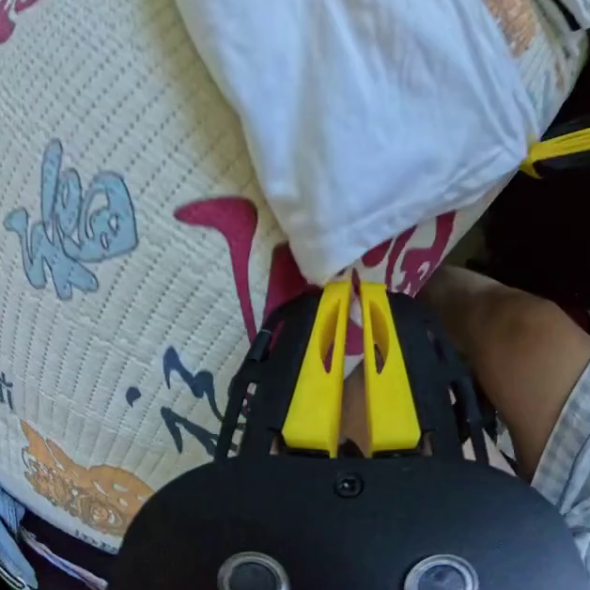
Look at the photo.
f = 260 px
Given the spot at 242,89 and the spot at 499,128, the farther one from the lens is the spot at 499,128.
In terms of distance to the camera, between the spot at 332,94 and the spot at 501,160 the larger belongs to the spot at 501,160.
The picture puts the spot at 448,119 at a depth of 8.4 centimeters.
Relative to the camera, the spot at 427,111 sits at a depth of 8.1 centimeters.
